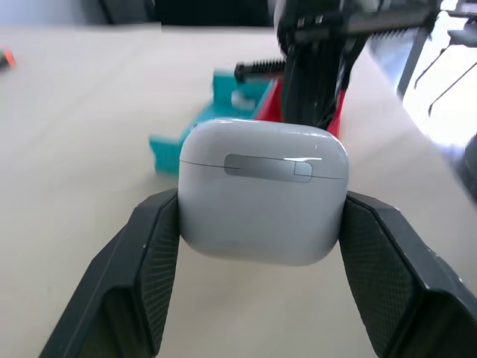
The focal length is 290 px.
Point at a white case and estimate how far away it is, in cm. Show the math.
Pixel: (262, 184)
Edges: (179, 181), (344, 201)
Apparent size = √((344 − 179)² + (201 − 181)²) = 166 px
Physical size ≈ 5.2 cm
Depth = focal length × physical size ÷ apparent size = 290 × 5.2 ÷ 166 = 9.1 cm
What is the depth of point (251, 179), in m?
0.088
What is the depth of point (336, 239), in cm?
9.4
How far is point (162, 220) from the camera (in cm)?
7.9
